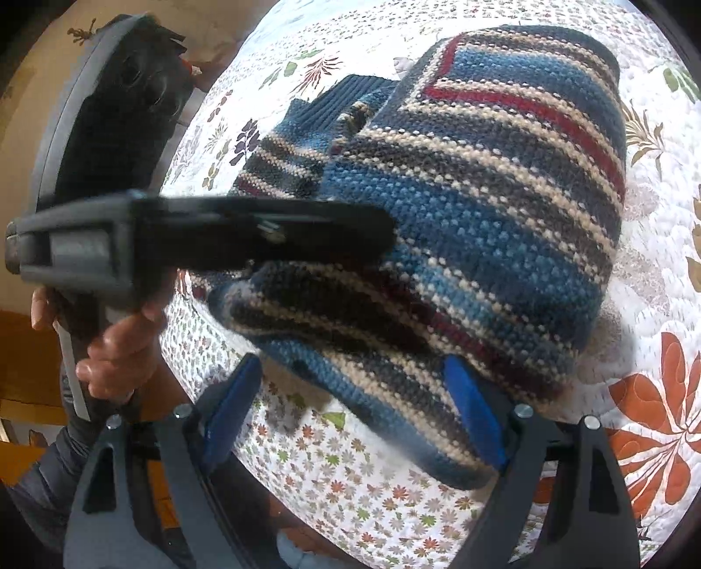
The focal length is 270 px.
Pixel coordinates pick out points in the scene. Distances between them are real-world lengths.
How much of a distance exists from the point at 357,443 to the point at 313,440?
4.4cm

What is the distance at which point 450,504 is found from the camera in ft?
0.44

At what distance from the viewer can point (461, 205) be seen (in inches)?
4.03

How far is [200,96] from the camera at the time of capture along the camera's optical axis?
1366mm

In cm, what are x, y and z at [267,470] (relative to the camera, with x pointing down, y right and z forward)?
(19.6, -9.2, 23.0)

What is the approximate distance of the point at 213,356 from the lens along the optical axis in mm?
286

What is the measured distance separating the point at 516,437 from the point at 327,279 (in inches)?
4.09

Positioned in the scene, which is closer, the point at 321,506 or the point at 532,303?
the point at 532,303

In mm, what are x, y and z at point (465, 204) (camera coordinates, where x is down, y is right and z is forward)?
(-35, 47, 101)

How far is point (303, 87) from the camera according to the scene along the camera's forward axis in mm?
281

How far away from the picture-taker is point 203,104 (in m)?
0.55

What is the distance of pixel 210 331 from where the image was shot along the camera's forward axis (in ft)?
0.96

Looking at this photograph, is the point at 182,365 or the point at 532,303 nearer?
the point at 532,303

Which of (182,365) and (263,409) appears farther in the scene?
(182,365)

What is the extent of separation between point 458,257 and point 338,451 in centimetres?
17.6

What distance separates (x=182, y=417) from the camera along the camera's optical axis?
6.7 cm

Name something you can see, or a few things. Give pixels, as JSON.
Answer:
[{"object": "sweater", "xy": [482, 197]}]

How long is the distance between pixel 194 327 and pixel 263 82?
0.43m
